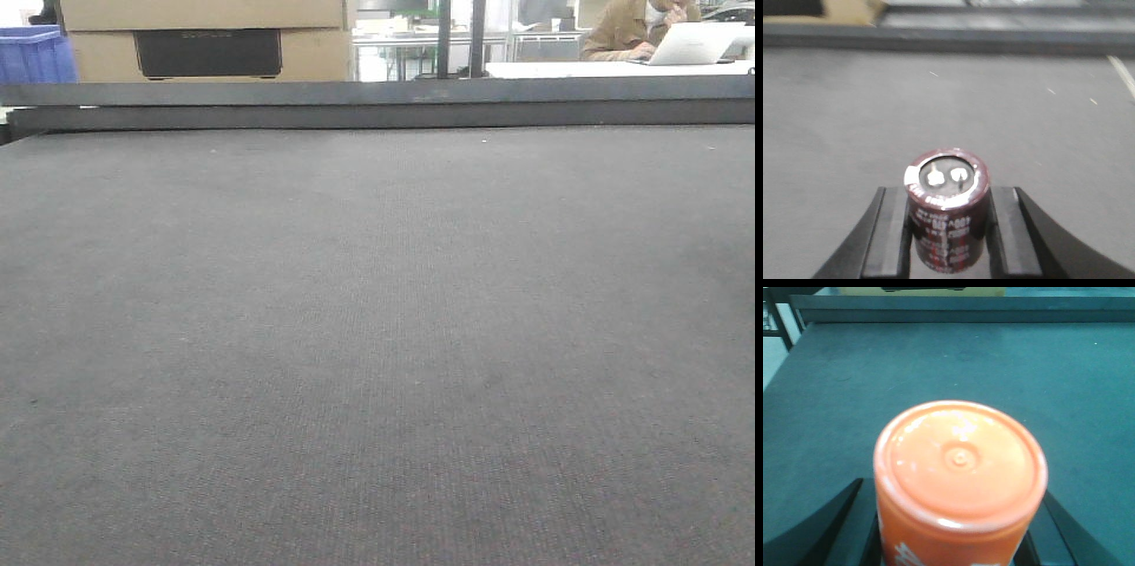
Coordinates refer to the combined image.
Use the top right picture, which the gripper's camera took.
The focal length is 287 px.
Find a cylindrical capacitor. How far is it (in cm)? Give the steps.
Pixel: (946, 203)
Endpoints: (910, 217), (988, 203)
Span in pixels = sqrt((988 - 910)^2 + (217 - 203)^2) = 79 px
True span: about 2.8 cm
Depth = focal length * true span / span in pixels = 287 * 2.8 / 79 = 10.2 cm
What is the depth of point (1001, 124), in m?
0.626
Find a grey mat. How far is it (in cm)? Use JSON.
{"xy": [832, 128], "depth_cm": 61.3}
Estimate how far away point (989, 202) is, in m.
0.103
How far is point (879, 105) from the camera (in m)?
0.674
